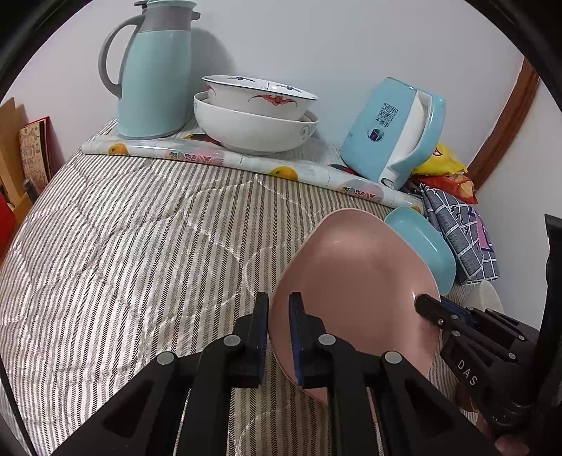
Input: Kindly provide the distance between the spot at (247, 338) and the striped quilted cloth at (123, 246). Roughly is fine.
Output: 0.17 m
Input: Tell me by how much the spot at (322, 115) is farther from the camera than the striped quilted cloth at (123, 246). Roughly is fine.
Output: 0.22 m
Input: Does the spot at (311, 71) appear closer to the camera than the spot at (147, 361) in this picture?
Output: no
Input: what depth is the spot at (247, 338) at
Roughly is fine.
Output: 0.08 m
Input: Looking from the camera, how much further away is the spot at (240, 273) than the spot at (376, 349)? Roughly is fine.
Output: 0.05 m
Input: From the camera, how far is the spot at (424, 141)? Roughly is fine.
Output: 0.22 m
